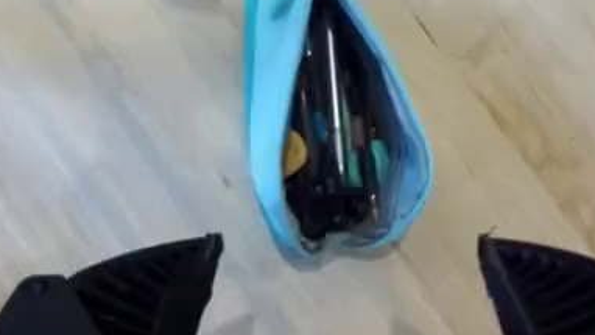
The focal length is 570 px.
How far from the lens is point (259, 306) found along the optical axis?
40.8 centimetres

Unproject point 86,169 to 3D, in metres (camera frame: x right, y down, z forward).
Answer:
(-0.149, 0.002, 0.421)

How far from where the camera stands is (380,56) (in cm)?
36.7

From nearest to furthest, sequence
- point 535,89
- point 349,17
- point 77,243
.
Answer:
point 349,17, point 77,243, point 535,89

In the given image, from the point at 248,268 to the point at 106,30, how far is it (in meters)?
0.210

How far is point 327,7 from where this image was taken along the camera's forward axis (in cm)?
41.0

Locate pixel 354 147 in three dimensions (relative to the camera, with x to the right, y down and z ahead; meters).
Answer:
(0.041, -0.015, 0.411)

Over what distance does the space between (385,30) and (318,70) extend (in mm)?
98

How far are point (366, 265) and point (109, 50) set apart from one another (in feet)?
0.826

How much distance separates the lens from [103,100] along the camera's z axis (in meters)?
0.436

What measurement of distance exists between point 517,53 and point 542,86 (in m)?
0.036

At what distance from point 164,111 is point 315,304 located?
18.2 centimetres

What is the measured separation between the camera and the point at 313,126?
1.314 ft

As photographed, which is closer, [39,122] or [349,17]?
[349,17]

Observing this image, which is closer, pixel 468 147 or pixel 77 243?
pixel 77 243

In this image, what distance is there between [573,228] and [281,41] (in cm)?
28.0

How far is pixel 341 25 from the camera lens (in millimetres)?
411

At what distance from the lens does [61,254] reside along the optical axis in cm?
40.4

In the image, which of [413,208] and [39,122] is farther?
[39,122]

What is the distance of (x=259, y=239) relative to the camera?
0.420 metres

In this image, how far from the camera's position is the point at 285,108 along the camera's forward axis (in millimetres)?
345

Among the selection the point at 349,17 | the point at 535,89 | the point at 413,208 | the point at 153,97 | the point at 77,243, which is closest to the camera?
the point at 413,208

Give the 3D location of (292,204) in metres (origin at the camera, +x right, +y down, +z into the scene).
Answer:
(-0.003, 0.027, 0.405)
